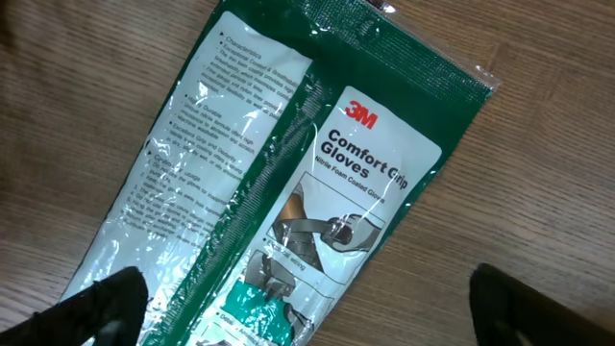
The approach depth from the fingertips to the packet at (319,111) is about 80 mm.
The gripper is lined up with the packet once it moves 6 mm to the right and 33 mm up.
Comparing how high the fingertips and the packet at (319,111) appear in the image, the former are lower.
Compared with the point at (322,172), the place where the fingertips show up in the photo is lower.
